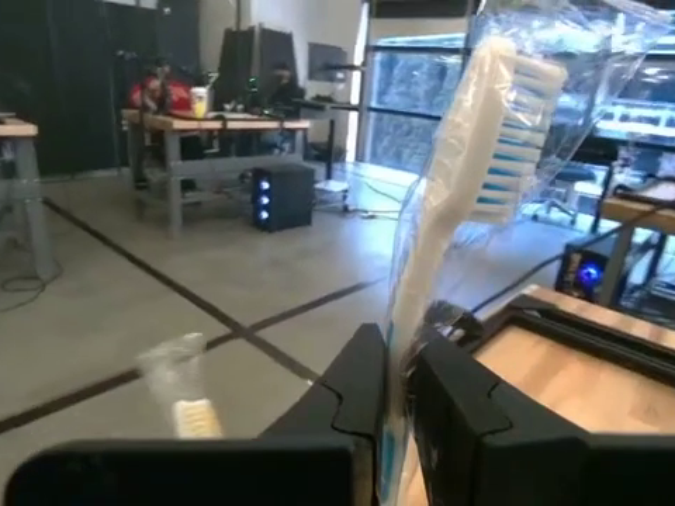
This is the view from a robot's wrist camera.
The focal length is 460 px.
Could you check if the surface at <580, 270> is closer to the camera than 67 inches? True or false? False
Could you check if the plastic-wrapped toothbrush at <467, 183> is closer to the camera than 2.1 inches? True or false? False
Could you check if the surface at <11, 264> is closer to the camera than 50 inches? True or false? False
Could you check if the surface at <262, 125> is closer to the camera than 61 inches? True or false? False
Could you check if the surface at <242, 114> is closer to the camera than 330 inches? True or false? True
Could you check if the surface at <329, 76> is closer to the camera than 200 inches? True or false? True
